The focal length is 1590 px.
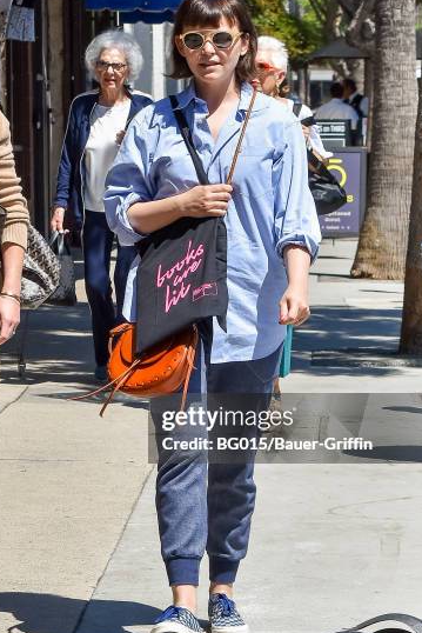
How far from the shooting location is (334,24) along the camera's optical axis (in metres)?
51.6

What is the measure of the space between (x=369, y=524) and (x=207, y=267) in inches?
78.1

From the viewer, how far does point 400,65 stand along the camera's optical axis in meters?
15.0

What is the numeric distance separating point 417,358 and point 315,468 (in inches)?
125

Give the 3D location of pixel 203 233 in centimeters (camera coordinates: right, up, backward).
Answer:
(-2, 24, -452)

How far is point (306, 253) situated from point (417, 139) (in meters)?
5.93

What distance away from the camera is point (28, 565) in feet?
18.1

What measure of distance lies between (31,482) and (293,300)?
2.68 meters

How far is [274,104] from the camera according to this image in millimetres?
4689

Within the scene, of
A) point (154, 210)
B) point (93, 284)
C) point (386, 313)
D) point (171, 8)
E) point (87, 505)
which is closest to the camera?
point (154, 210)

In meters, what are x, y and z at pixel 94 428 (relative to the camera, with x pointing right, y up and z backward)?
(-0.58, -0.56, -8.00)

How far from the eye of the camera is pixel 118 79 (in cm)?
889

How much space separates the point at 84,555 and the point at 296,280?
1676 mm

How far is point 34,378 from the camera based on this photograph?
31.2 feet

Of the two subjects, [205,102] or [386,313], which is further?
[386,313]

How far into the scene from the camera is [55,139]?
750 inches

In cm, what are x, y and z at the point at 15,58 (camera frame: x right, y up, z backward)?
(-194, 257, -1581)

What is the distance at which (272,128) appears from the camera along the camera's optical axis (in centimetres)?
460

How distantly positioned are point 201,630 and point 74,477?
7.23 feet

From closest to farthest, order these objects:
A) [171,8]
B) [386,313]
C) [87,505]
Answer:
[87,505]
[386,313]
[171,8]

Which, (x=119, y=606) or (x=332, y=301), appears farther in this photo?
(x=332, y=301)

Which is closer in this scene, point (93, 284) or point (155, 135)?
point (155, 135)

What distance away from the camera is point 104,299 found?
8950 millimetres
